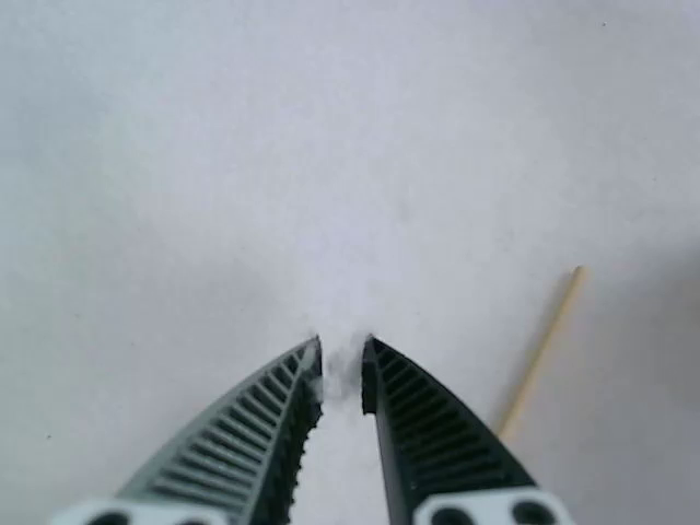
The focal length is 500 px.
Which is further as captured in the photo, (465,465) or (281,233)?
(281,233)

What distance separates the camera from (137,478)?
0.083m

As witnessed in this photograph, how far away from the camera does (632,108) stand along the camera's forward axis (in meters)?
0.193

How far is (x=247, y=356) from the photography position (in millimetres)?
173

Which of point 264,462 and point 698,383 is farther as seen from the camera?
point 698,383

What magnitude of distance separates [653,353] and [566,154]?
7.8 cm

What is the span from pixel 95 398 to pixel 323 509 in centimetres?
8.5

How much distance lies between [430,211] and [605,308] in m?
0.070

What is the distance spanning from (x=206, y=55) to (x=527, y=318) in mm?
158

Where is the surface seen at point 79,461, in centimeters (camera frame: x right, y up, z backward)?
(-8.7, -6.8, -16.7)

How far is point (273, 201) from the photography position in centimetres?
18.6

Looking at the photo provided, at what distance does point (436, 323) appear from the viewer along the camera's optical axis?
0.571ft

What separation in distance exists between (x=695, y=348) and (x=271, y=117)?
0.175m

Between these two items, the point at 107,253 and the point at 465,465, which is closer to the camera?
the point at 465,465

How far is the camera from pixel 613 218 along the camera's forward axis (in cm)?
18.3

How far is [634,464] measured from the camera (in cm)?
16.8

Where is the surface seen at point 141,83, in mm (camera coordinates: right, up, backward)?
(-77, 68, -196)

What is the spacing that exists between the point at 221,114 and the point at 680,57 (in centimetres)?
18.3

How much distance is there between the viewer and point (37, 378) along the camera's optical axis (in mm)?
173

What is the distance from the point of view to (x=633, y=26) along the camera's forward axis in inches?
7.85

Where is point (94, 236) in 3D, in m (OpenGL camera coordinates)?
(-0.090, 0.007, -0.185)
